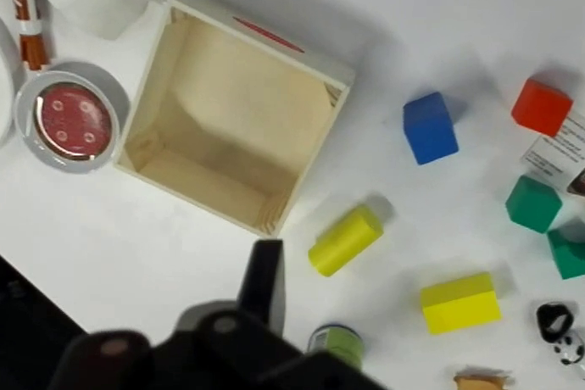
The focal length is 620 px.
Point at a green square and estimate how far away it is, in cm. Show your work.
Position in the image: (532, 203)
Edges: (511, 194), (555, 216)
Apparent size = sqrt((555 - 511)^2 + (216 - 194)^2) = 49 px
True size: about 3.6 cm
Depth = focal length * true size / apparent size = 620 * 3.6 / 49 = 45.6 cm
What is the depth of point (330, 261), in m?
0.50
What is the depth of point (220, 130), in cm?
50.0
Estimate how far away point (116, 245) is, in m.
0.56
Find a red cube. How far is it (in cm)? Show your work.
Position in the image: (543, 106)
Edges: (518, 97), (564, 119)
Apparent size = sqrt((564 - 518)^2 + (119 - 97)^2) = 51 px
True size: about 3.5 cm
Depth = focal length * true size / apparent size = 620 * 3.5 / 51 = 42.5 cm
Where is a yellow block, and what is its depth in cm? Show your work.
Position in the image: (461, 303)
Edges: (422, 313), (496, 294)
Apparent size = sqrt((496 - 422)^2 + (313 - 294)^2) = 76 px
True size: about 6.1 cm
Depth = focal length * true size / apparent size = 620 * 6.1 / 76 = 49.8 cm
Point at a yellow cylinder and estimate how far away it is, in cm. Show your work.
Position in the image: (346, 241)
Edges: (312, 265), (375, 215)
Apparent size = sqrt((375 - 312)^2 + (265 - 215)^2) = 80 px
True size: about 6.6 cm
Depth = focal length * true size / apparent size = 620 * 6.6 / 80 = 51.1 cm
